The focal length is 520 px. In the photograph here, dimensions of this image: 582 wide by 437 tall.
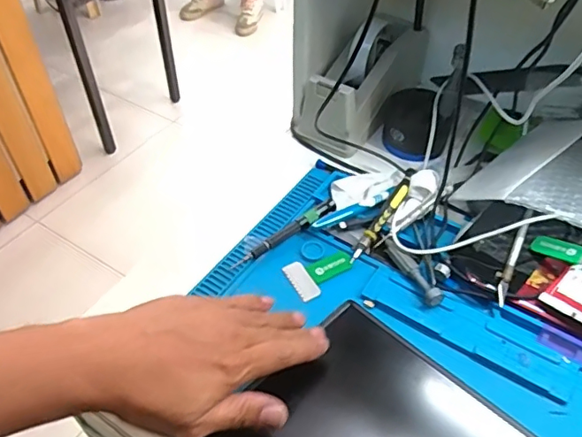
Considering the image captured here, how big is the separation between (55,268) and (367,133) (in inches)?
49.75

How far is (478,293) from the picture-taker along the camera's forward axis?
0.488 m

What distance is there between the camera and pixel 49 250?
159.5 cm

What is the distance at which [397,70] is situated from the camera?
65.8 cm

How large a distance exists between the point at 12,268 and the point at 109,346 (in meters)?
1.414

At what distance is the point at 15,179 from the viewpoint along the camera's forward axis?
1533 millimetres

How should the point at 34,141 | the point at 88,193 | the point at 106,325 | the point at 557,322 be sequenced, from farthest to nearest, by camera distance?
the point at 88,193, the point at 34,141, the point at 557,322, the point at 106,325

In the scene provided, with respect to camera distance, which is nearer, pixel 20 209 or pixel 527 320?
pixel 527 320

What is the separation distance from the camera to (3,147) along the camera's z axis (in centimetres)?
145.6

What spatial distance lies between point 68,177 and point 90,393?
153.6 centimetres

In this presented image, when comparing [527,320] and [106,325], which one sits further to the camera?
[527,320]

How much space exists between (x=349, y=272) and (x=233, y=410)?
0.637 feet

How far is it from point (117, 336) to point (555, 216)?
39.1 cm

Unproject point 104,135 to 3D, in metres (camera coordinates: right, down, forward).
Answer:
(-0.626, -0.278, 1.754)

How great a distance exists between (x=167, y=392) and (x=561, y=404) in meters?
0.313

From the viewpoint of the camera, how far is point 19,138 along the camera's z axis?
147.5cm

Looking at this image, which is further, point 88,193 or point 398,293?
point 88,193

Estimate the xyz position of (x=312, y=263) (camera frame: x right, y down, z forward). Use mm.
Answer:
(22, 45, 520)

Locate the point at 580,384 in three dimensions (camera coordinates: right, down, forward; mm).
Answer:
(240, 137, 432)

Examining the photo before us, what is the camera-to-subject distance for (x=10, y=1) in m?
1.332

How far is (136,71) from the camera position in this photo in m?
2.156

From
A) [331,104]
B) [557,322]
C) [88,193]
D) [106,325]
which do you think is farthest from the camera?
[88,193]

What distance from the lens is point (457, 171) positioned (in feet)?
1.942
